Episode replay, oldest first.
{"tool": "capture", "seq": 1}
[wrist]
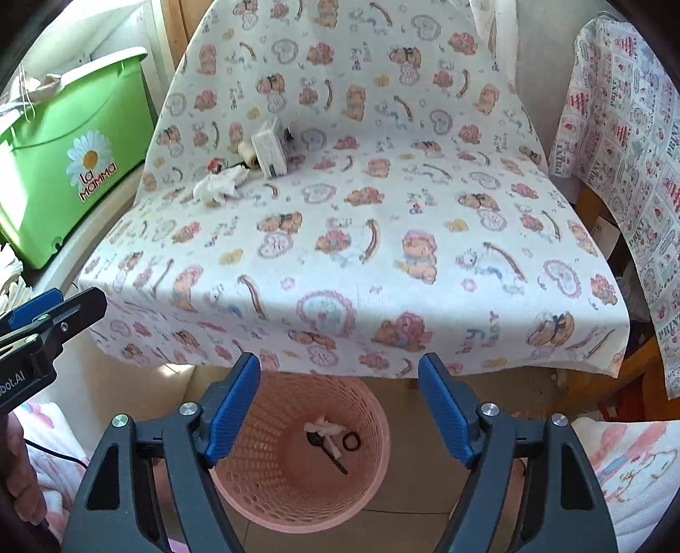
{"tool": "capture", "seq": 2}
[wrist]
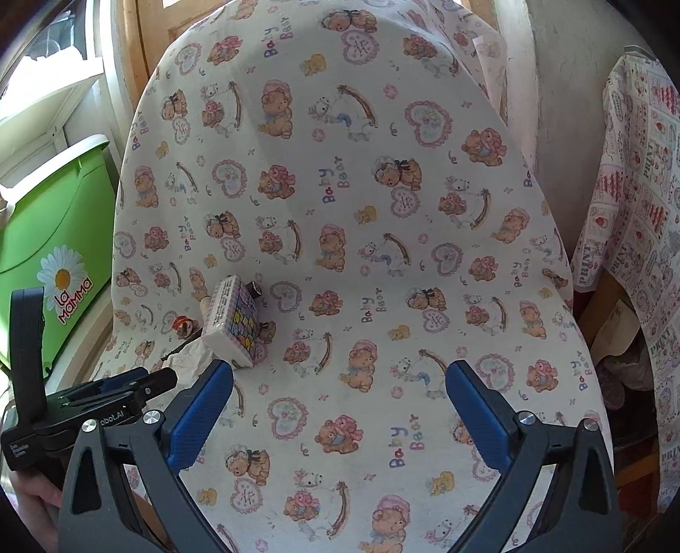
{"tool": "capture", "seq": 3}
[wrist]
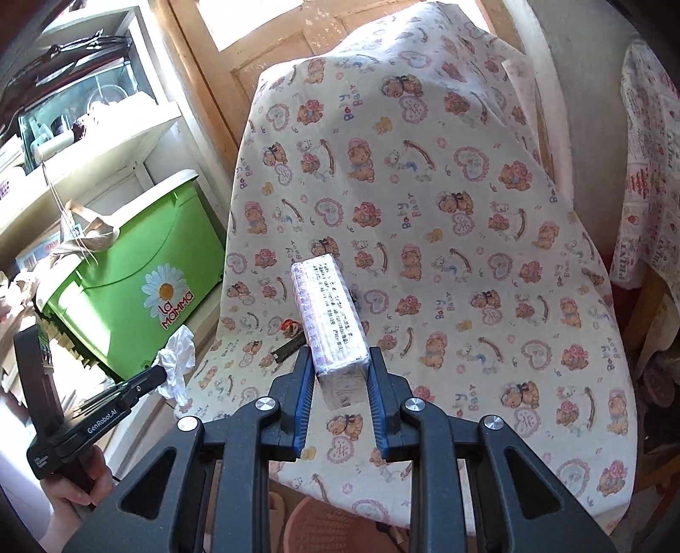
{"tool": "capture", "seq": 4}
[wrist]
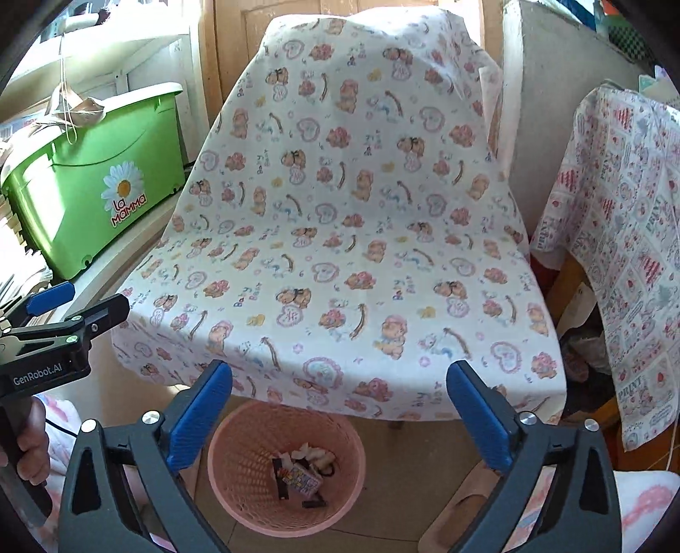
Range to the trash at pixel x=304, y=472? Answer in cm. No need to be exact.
43cm
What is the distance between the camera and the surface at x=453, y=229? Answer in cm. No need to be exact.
36cm
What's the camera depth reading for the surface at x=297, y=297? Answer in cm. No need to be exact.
27cm
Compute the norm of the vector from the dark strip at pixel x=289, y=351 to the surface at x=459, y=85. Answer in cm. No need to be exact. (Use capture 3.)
37cm
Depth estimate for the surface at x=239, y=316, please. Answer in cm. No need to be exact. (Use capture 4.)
25cm
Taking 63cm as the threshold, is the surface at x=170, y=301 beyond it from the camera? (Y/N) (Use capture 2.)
N
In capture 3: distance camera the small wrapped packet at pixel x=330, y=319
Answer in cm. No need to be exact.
12cm
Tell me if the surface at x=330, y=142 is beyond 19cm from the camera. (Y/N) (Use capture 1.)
Y
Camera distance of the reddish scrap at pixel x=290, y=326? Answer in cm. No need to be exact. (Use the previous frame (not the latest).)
36cm
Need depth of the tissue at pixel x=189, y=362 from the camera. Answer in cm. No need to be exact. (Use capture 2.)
21cm
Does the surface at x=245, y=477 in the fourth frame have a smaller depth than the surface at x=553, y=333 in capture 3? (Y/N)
N
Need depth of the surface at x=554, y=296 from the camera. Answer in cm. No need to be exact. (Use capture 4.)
47cm
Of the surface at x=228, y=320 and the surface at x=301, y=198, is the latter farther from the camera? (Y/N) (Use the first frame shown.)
Y
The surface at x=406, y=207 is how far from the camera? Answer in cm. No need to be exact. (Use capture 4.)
37cm
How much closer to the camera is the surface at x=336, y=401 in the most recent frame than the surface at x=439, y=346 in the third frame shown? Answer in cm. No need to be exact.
4cm
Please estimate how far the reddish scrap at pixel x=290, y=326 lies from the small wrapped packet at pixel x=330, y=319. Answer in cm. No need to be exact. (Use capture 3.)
26cm
